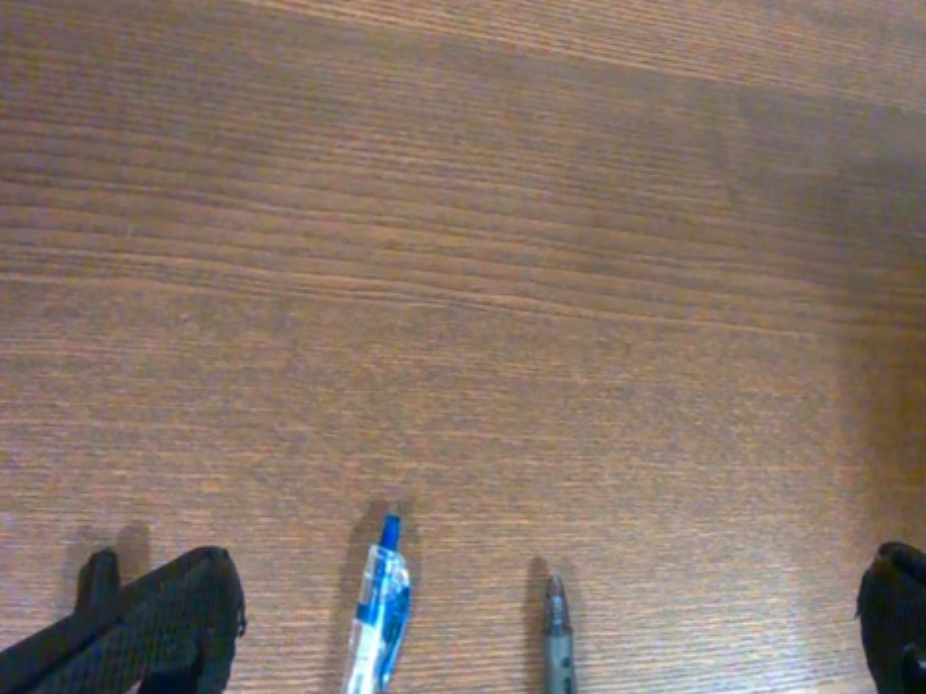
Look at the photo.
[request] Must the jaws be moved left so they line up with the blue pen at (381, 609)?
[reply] Yes
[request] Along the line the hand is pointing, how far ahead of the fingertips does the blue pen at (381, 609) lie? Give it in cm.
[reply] 7.6 cm
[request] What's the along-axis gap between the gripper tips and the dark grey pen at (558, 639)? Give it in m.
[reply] 0.081 m
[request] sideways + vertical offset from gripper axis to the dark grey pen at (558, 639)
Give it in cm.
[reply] Left 0.1 cm, then down 11.0 cm
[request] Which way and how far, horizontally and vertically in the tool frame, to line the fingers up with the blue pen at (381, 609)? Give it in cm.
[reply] Left 5.6 cm, then down 9.0 cm
